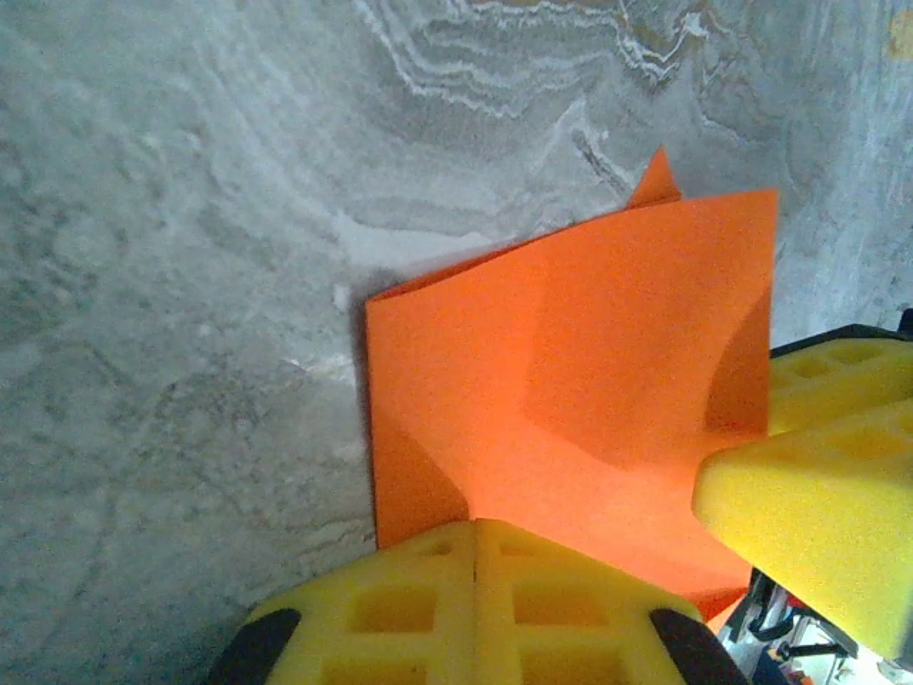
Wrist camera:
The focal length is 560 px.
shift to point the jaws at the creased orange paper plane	Right by 1.5cm / up by 2.5cm
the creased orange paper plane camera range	9.6cm
